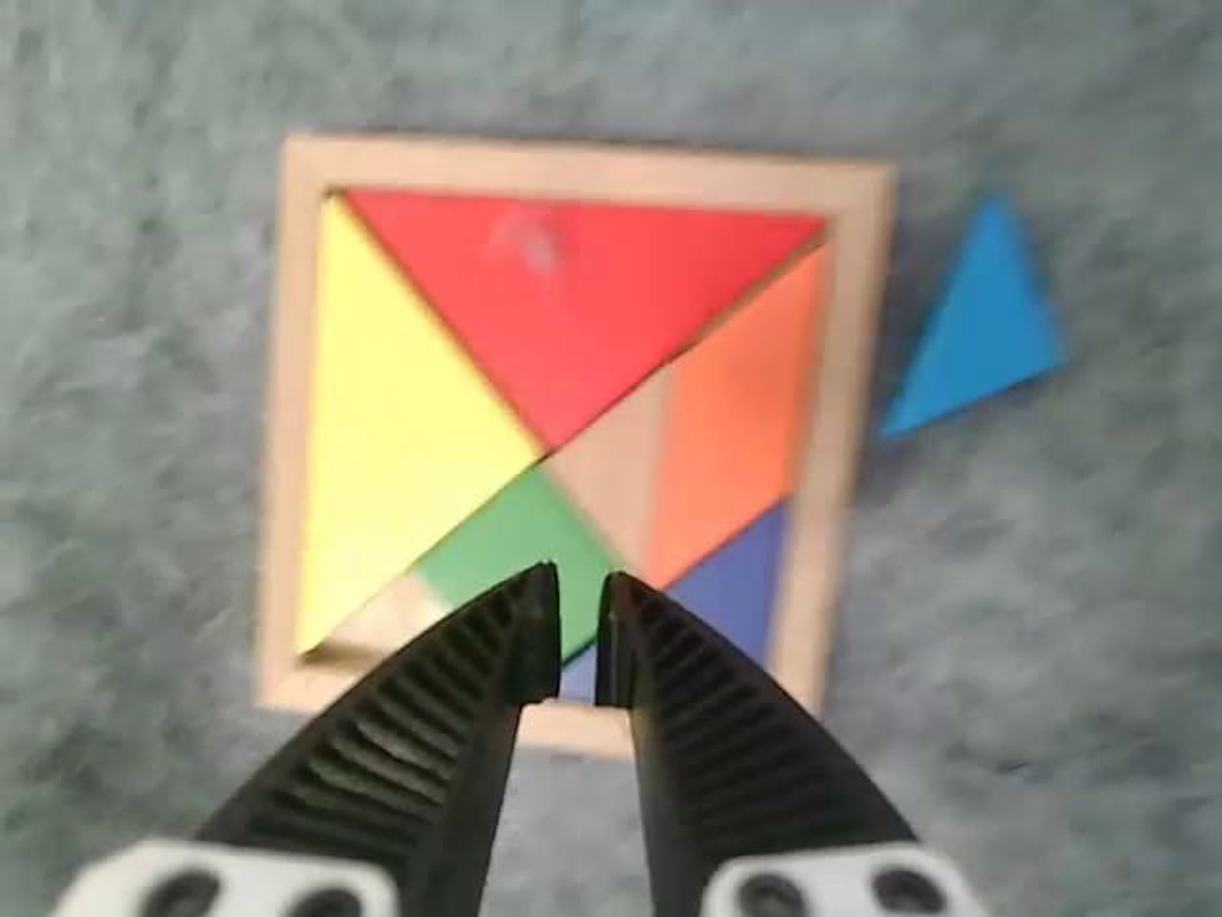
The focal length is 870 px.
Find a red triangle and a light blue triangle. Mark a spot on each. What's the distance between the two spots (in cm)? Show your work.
Red triangle: pixel (575, 295), depth ~ 17.1 cm
Light blue triangle: pixel (974, 316), depth ~ 16.2 cm
Gap in the image plane ~ 7.5 cm
Depth gap = 17.1 - 16.2 = 0.9 cm
Total distance = sqrt(gap in the image plane**2 + depth gap**2) = sqrt(7.5**2 + 0.9**2) = 7.6 cm
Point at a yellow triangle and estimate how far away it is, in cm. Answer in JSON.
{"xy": [392, 430], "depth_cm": 18.3}
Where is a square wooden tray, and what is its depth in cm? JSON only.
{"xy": [575, 170], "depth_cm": 16.8}
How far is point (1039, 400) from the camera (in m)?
0.169
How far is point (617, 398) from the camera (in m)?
0.172
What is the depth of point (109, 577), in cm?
20.5
